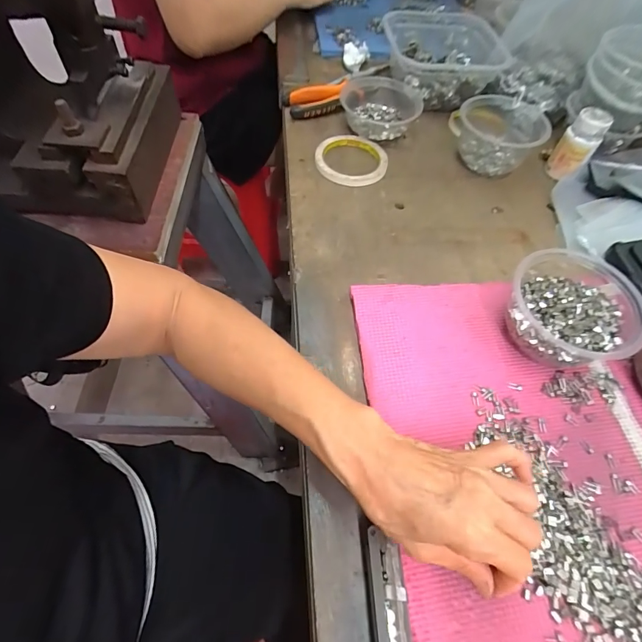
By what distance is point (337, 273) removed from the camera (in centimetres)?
44.1

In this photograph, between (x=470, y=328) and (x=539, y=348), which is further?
(x=470, y=328)

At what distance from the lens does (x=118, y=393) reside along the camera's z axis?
1.037 metres

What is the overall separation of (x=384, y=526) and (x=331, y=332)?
19.6cm

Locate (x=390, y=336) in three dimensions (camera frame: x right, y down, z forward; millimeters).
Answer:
(68, 15, 385)

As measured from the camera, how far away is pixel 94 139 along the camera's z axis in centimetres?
44.2

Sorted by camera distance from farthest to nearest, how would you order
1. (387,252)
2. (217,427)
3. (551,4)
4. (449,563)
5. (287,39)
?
(217,427), (287,39), (551,4), (387,252), (449,563)

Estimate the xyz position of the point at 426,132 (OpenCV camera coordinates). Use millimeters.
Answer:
(158, -284, 597)

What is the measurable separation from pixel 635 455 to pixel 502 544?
7.87 inches

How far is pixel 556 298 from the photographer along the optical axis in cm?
37.1

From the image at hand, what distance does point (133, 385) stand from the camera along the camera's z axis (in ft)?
3.402

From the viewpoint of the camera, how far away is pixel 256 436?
2.915ft

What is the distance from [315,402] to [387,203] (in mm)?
315

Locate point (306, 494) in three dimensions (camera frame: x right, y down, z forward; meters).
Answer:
(-0.012, 0.141, 0.322)

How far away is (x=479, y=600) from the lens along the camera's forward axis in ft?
0.909

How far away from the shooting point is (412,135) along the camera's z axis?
577 mm

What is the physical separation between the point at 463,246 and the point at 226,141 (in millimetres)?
631

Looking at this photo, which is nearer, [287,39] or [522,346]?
[522,346]

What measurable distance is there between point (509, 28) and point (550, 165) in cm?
22.7

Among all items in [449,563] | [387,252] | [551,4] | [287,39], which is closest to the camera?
[449,563]

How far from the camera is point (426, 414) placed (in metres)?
0.349

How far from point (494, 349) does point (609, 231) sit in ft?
0.807
